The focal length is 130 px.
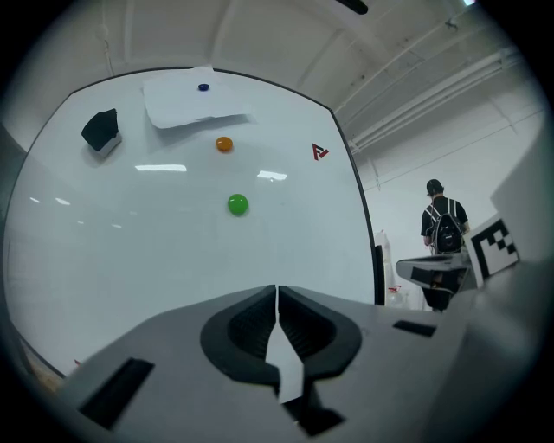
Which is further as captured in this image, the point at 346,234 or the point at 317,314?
the point at 346,234

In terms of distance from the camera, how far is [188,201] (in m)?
0.167

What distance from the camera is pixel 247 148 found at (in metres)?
0.228

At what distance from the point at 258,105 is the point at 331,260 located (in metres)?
0.412

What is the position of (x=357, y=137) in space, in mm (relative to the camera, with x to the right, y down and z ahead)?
(1374, -1440, 1790)

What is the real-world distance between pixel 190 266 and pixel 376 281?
41.8 cm

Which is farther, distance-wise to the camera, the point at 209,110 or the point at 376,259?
the point at 376,259

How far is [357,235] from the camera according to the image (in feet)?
0.960

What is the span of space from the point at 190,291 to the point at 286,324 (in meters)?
0.131

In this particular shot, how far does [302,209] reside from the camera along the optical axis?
0.242 meters

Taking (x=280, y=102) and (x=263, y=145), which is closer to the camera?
(x=263, y=145)

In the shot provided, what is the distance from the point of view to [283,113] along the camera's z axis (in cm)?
30.3

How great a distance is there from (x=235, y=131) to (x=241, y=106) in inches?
3.22

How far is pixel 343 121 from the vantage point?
2.004 m

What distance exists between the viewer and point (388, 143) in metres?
1.767

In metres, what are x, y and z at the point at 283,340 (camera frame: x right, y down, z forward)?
(0.010, 0.193, 0.168)

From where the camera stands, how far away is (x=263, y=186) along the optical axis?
0.222 metres

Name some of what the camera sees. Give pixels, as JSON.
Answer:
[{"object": "paper sheet", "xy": [195, 100]}]
